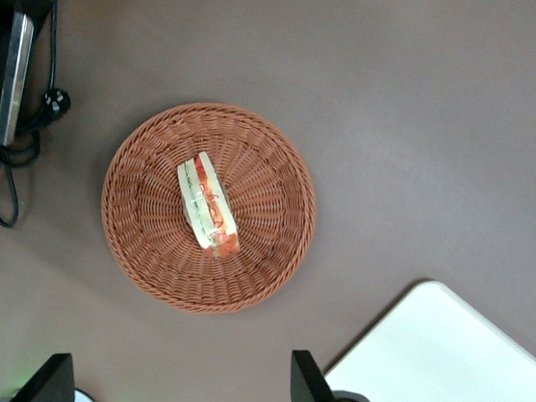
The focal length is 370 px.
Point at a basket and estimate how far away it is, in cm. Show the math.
Position in the image: (142, 243)
Edges: (101, 207), (315, 207)
Span in pixels = 315 - 101 = 214 px
Physical span ≈ 29.3 cm
Distance = focal length * physical span / span in pixels = 370 * 29.3 / 214 = 50.7 cm
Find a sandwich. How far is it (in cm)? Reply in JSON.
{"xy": [206, 204], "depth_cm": 47.0}
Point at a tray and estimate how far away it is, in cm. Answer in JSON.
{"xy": [439, 359], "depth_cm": 60.7}
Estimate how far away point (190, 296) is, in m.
0.557
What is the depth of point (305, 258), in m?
0.578
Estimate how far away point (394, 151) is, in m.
0.531
